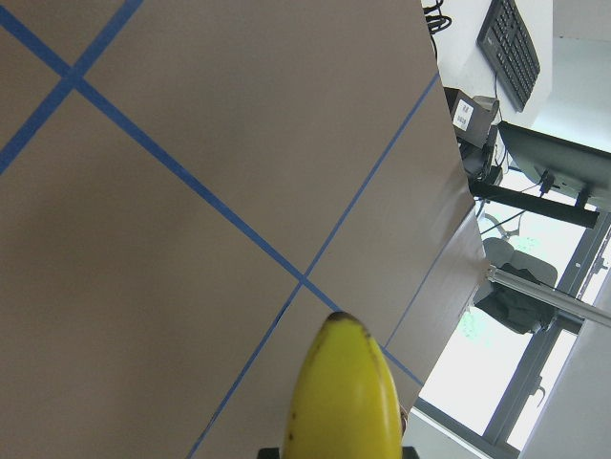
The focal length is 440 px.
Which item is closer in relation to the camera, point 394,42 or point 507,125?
point 394,42

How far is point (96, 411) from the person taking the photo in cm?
44.7

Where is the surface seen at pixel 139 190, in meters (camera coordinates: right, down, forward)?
(-0.149, -0.036, 0.398)

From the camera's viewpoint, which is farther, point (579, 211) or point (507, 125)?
point (579, 211)

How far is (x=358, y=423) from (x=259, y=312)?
0.478 meters

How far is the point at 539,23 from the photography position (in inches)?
48.49

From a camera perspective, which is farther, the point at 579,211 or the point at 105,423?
the point at 579,211

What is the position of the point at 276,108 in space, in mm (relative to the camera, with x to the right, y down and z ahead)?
(-32, -134, 483)

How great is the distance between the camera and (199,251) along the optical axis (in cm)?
47.3

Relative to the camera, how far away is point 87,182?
1.183 feet

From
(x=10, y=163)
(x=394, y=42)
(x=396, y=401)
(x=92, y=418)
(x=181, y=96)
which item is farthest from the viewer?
(x=394, y=42)

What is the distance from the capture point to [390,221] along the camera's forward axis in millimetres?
769

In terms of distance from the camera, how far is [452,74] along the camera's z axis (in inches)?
37.65

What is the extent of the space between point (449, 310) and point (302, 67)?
2.908 feet

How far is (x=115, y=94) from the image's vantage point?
0.353 metres

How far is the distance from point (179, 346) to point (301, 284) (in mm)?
199

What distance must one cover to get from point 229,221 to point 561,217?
0.857 meters

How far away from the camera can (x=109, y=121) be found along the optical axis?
35.7cm

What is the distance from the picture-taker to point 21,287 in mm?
351

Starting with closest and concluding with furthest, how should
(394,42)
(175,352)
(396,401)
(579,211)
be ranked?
(396,401)
(175,352)
(394,42)
(579,211)

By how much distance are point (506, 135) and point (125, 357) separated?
824 mm

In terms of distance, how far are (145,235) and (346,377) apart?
13.26 inches

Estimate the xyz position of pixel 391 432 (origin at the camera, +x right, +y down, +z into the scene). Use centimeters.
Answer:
(2.4, 5.6, 12.3)
